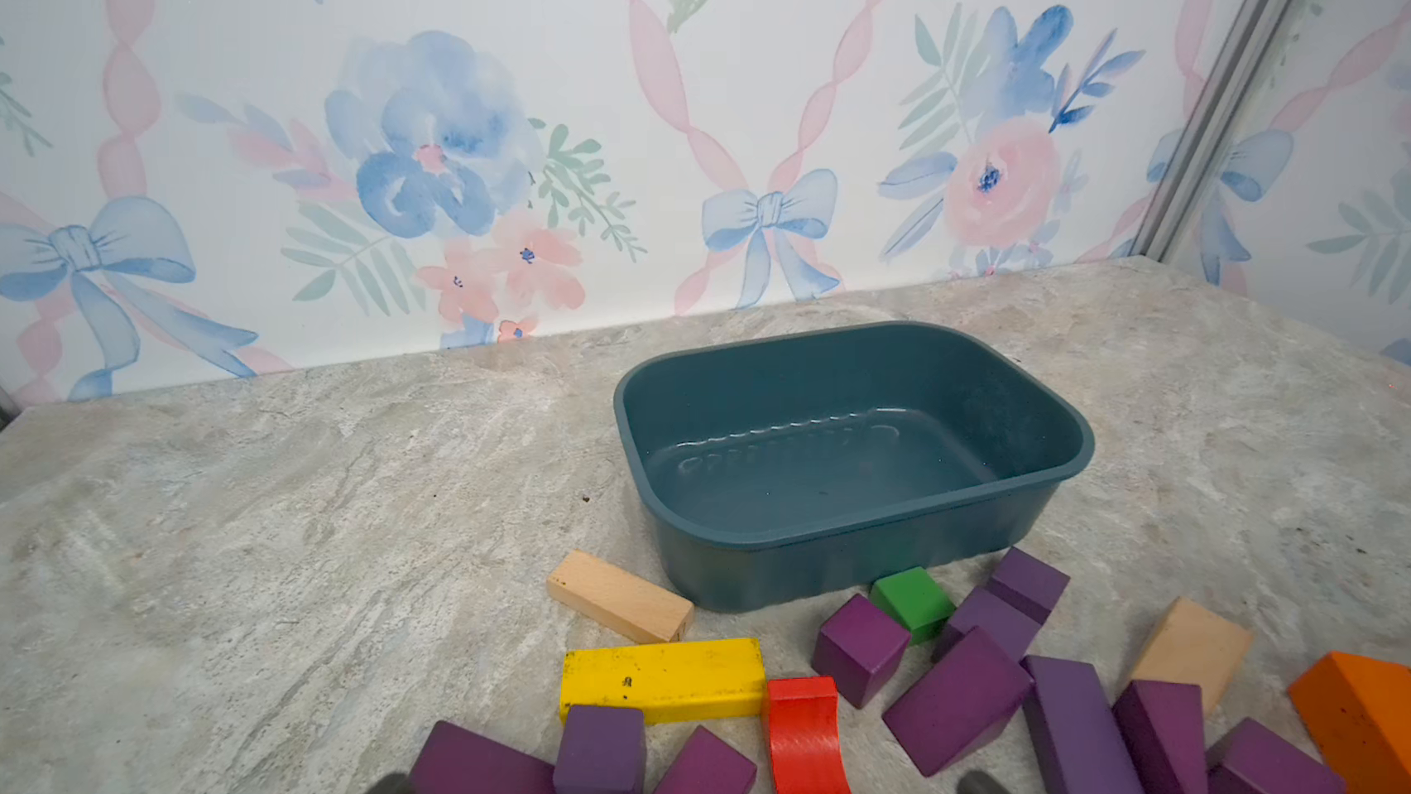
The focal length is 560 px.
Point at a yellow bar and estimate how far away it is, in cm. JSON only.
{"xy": [662, 676], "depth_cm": 24.6}
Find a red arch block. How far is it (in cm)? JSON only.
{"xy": [808, 764], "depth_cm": 22.0}
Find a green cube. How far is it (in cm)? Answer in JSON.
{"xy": [914, 600], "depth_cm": 27.4}
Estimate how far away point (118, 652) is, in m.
0.275
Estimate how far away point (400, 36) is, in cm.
40.4
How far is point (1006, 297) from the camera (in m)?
0.569
